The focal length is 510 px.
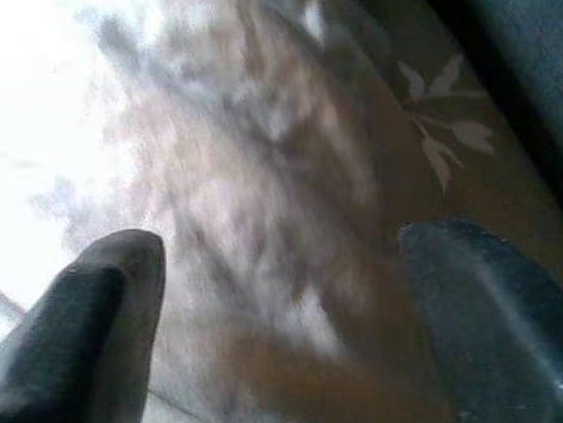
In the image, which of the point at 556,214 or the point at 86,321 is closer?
the point at 86,321

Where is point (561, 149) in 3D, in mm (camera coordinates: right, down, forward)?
(120, -26, 214)

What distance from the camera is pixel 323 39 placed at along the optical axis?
17.1cm

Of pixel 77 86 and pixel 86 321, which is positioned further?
pixel 77 86

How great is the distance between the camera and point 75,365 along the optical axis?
58 millimetres

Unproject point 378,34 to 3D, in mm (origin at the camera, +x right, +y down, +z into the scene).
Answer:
(40, -74, 212)

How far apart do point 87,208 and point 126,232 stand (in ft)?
0.107

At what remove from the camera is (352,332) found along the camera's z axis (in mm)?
124

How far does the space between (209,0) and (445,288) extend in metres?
0.114

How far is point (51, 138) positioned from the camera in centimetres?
13.7

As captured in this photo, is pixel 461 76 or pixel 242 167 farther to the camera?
pixel 461 76

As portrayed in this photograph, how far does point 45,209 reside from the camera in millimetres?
130

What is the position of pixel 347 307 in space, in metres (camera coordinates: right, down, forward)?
(0.017, 0.025, 0.127)

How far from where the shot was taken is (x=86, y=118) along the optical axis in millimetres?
137

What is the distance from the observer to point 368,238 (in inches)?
5.71

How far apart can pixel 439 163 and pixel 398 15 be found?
0.074 metres

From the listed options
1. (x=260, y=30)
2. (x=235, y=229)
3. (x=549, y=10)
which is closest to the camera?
(x=235, y=229)

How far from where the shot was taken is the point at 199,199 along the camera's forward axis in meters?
0.127

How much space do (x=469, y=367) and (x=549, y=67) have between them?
16.2 cm

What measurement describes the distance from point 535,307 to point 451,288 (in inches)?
0.69

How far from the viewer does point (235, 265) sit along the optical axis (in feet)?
0.400

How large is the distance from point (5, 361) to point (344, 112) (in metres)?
0.125

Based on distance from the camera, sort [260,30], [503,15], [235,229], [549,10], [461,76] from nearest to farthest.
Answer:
[235,229] < [260,30] < [549,10] < [503,15] < [461,76]
